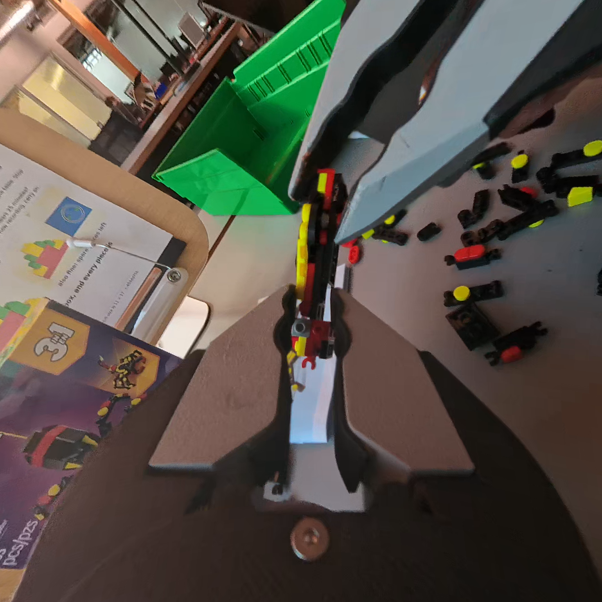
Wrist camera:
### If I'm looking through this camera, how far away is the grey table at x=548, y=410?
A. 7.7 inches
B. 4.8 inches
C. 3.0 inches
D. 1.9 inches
B

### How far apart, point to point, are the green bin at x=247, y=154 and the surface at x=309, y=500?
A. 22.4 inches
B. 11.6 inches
A

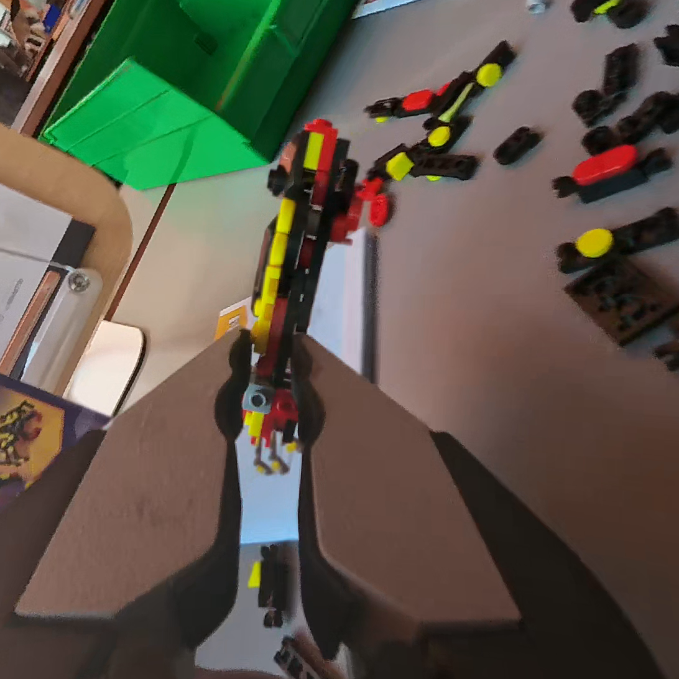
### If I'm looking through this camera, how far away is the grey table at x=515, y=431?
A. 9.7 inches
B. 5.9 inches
B

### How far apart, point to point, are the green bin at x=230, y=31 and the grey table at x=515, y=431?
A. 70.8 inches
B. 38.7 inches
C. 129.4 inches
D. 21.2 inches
D

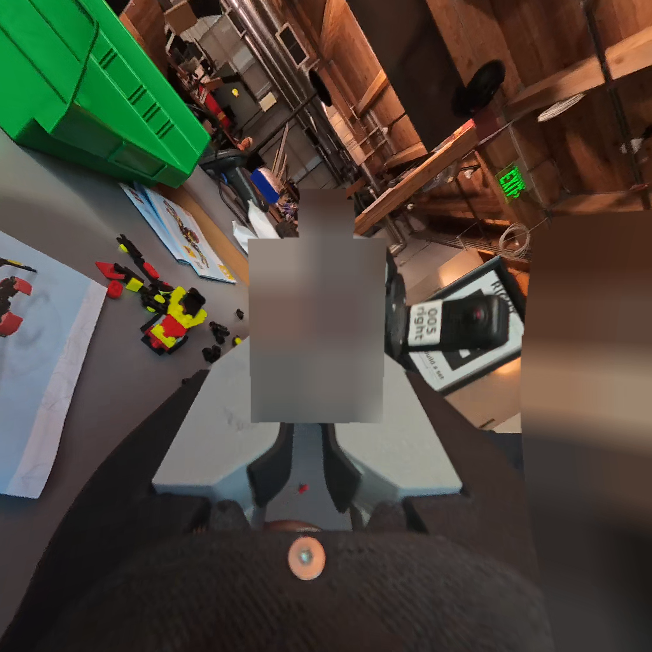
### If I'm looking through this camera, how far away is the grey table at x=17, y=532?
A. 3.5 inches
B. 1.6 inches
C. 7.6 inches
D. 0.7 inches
A

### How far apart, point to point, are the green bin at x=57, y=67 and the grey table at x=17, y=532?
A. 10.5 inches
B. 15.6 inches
A

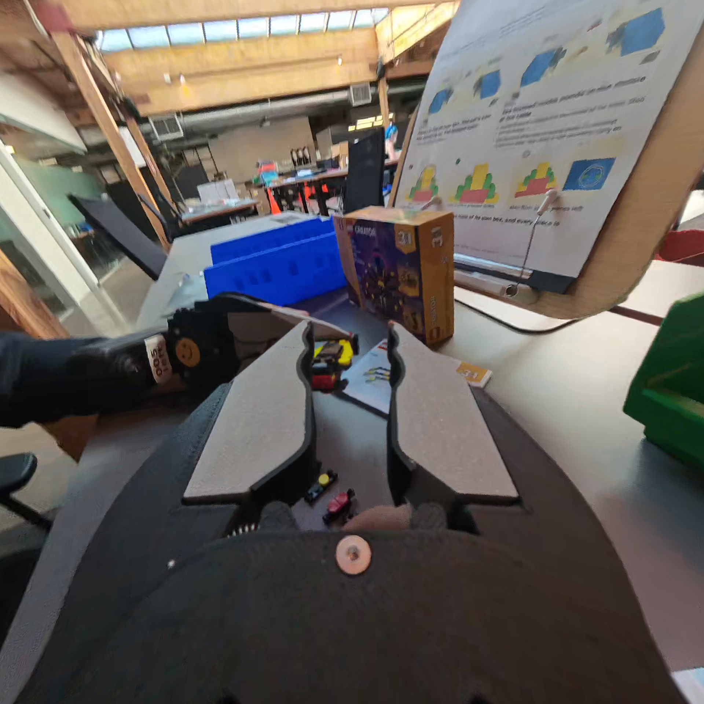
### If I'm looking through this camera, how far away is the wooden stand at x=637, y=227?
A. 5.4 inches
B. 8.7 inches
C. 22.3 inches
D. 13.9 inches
B

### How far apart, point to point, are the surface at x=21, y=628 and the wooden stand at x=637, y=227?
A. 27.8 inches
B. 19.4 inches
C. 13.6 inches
B

